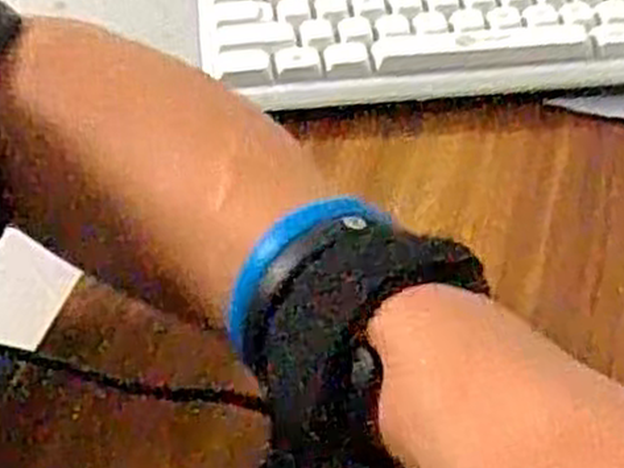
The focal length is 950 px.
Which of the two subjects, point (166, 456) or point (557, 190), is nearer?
point (166, 456)

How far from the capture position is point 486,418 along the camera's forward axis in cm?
19.1

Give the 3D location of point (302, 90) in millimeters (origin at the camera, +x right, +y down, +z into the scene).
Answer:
(-4, -67, 448)

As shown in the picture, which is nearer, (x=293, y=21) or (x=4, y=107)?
(x=4, y=107)

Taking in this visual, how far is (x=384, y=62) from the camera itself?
45.0 centimetres

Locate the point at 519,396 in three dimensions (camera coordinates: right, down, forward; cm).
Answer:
(4.3, 3.3, 19.3)

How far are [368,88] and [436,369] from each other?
26.6 cm

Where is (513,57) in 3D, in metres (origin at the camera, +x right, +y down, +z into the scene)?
(0.097, -0.085, 0.454)

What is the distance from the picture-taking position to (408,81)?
0.450m

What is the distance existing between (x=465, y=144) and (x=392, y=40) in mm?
61

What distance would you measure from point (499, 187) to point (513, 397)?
0.836ft

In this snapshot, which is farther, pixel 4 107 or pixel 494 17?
pixel 494 17

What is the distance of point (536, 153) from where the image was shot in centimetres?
45.2

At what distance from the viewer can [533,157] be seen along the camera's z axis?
0.451 meters

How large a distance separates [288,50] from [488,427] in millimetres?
298

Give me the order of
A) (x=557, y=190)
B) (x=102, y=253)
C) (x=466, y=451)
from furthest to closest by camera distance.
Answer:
(x=557, y=190) → (x=102, y=253) → (x=466, y=451)

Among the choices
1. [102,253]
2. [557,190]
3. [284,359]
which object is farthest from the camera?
[557,190]

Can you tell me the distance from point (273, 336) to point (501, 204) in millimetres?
218

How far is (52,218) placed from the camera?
0.310m

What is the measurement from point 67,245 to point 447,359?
15.8cm

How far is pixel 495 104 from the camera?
0.467 meters

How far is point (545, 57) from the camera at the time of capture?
0.456m

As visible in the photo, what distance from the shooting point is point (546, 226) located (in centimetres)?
43.3
